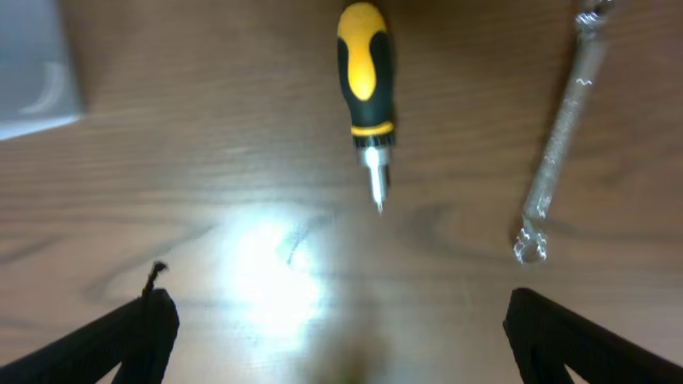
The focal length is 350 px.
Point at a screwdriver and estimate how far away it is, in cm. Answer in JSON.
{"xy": [364, 51], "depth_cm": 17.6}
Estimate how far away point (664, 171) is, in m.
0.223
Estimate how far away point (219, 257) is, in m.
0.239
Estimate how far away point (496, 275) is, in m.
0.244
